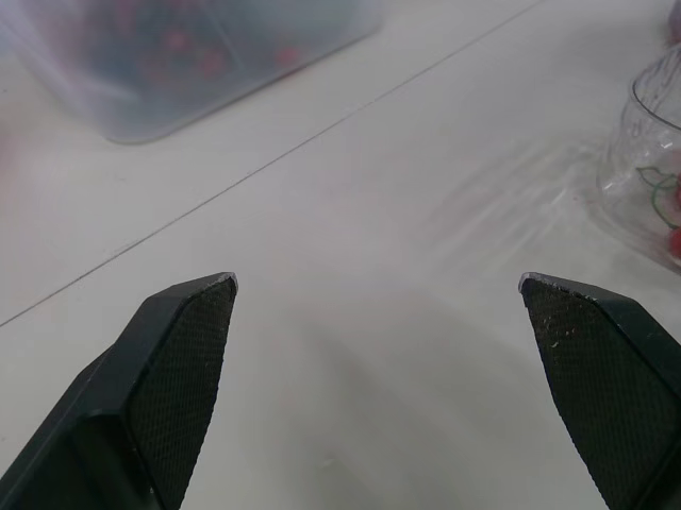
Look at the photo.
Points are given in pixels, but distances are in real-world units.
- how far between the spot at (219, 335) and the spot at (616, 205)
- about 25.3 cm
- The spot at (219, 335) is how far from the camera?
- about 8.9 cm
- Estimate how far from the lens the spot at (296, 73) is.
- about 39.2 cm
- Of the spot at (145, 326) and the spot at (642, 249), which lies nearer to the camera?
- the spot at (145, 326)
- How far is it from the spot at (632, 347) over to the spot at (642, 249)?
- about 20.2 cm
